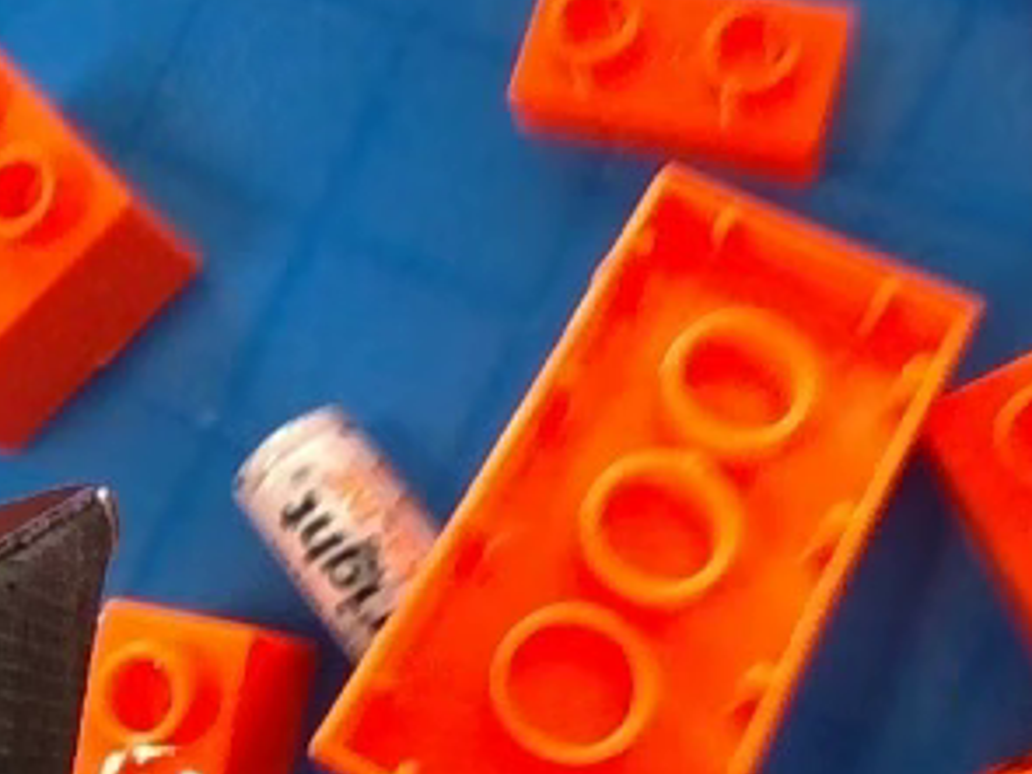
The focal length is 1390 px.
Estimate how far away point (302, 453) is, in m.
0.138
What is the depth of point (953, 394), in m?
0.125
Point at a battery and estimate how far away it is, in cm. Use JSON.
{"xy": [323, 499], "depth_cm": 13.6}
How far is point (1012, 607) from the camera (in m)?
0.124
